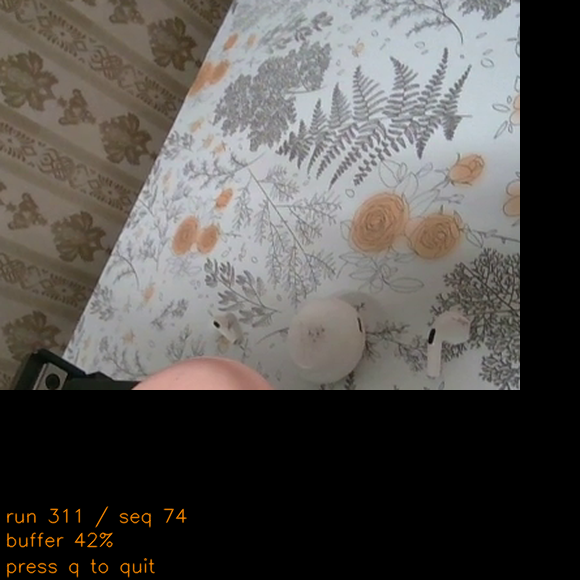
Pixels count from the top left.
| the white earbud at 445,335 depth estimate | 9.4 in |
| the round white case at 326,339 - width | 1.8 in |
